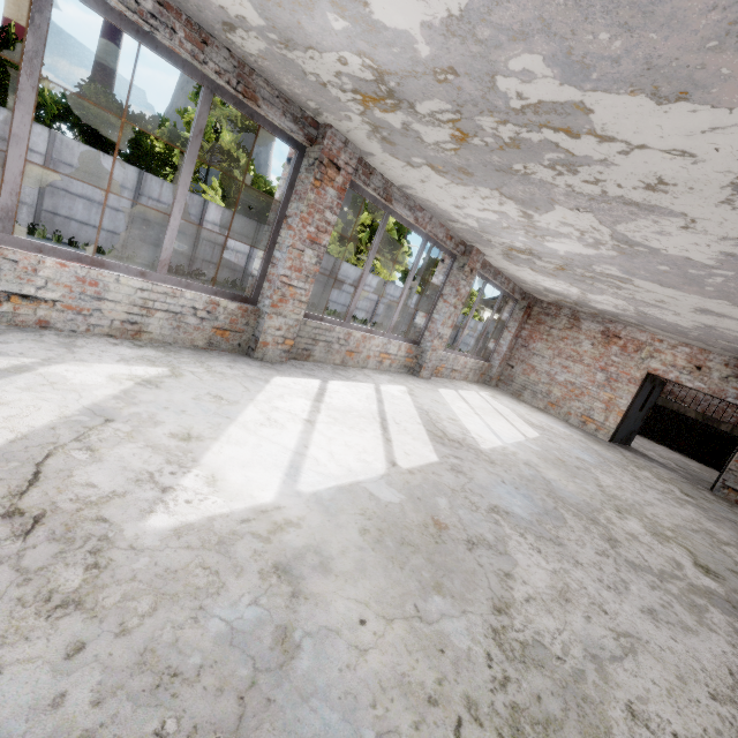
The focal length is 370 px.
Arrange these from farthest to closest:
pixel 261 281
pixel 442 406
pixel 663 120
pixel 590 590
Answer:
pixel 442 406 > pixel 261 281 > pixel 590 590 > pixel 663 120

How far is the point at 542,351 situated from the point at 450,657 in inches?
450

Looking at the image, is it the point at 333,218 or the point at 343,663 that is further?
the point at 333,218

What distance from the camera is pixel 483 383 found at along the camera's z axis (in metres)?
12.3

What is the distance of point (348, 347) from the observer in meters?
6.86

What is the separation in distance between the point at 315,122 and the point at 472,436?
4867 mm

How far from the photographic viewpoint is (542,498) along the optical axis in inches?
172

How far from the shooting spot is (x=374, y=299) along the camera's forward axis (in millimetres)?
29016

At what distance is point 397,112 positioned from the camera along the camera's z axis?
12.0 ft

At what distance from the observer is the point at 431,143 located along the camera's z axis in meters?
4.02

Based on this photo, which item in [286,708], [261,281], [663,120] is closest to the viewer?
[286,708]

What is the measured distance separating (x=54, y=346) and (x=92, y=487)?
211 cm

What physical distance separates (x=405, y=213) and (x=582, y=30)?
15.0 feet

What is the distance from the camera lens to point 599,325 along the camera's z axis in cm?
1091

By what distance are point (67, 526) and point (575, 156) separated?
14.3 ft

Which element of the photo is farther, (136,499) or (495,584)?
(495,584)

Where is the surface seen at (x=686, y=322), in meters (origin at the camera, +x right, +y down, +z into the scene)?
(6.36, -0.94, 7.39)

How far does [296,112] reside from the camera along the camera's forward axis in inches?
175

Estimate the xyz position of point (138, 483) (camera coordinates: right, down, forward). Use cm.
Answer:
(-134, 67, 215)

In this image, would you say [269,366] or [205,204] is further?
[205,204]

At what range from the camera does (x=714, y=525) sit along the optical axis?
620 cm

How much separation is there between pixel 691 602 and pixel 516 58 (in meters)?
4.64

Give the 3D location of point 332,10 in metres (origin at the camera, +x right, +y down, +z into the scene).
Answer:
(-0.26, -2.51, 2.59)
